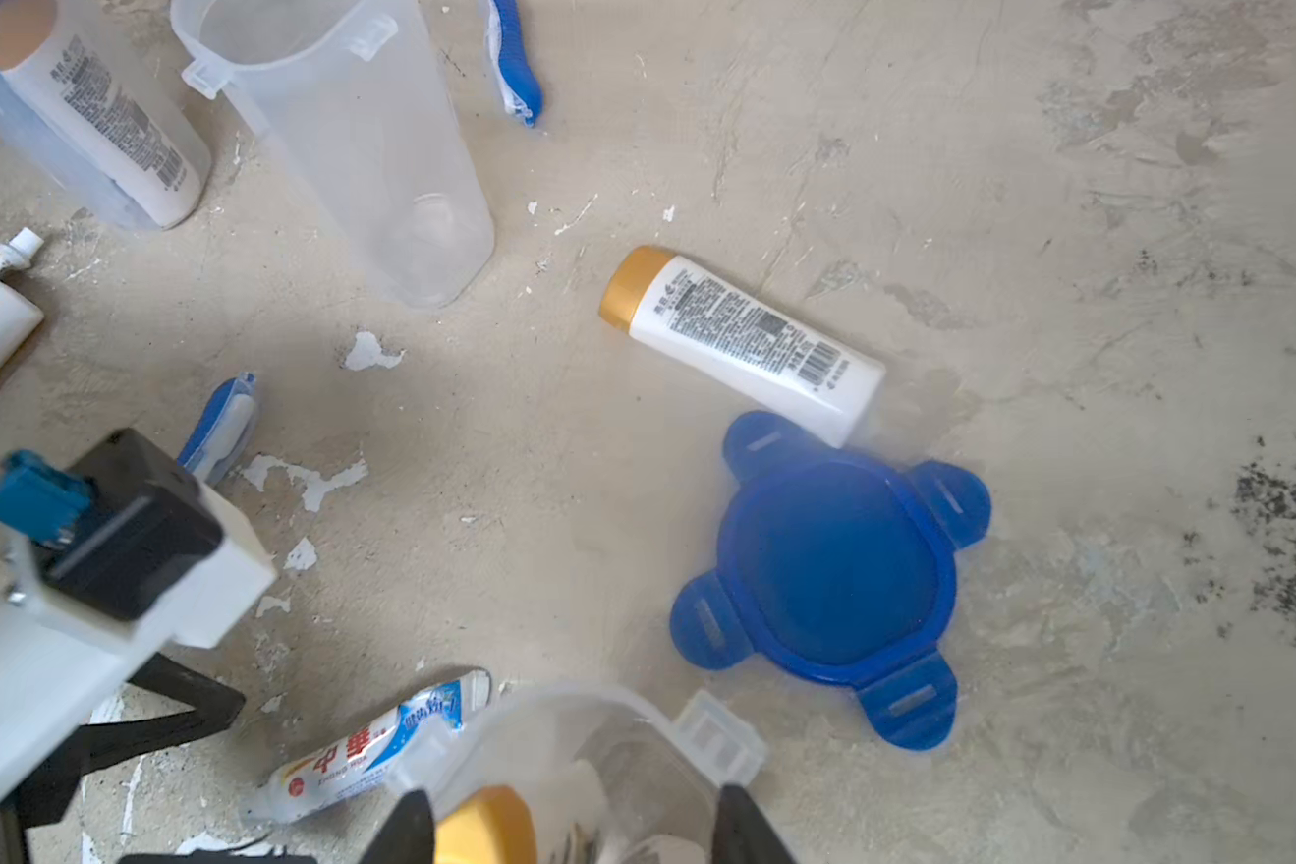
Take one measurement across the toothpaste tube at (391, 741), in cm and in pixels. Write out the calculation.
Actual span ≈ 10.0 cm
Edges: (249, 820), (489, 688)
Span in pixels = √((489 − 249)² + (820 − 688)²) = 274 px
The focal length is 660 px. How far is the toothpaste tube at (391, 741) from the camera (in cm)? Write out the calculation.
Distance from the camera = focal length × actual span / span in pixels = 660 × 10.0 / 274 = 24.1 cm
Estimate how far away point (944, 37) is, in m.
0.345
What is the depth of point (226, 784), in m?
0.270
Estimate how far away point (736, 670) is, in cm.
25.3
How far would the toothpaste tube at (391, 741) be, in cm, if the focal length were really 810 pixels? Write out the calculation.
Distance from the camera = focal length × actual span / span in pixels = 810 × 10.0 / 274 = 29.6 cm
